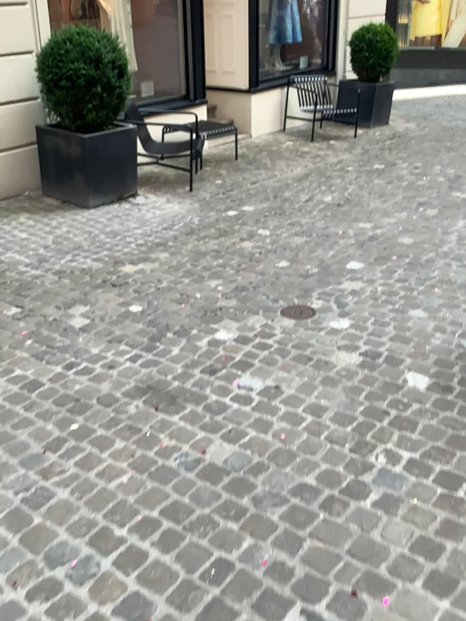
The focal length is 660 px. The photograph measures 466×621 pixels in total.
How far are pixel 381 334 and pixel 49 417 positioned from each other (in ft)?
4.99

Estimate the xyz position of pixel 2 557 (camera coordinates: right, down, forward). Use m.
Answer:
(-0.66, 0.70, 1.93)

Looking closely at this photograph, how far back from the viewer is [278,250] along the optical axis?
428cm

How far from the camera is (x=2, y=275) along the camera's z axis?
4.10 m

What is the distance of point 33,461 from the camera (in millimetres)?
2328

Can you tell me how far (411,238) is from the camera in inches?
172

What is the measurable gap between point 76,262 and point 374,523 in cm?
283

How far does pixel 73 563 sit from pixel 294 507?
0.66m

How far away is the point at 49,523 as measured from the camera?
6.70ft

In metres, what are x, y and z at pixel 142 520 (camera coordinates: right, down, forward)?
(-0.27, 0.63, 2.03)

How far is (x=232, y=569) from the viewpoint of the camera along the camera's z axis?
1.83 metres

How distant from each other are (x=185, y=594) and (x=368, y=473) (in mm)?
734

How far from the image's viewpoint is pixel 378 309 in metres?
3.35

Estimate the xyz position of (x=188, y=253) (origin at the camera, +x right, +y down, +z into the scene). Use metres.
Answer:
(-0.29, -0.37, 4.33)

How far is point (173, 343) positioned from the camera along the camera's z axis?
123 inches

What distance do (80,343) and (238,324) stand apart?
76cm

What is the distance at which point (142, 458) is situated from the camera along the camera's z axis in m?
2.32
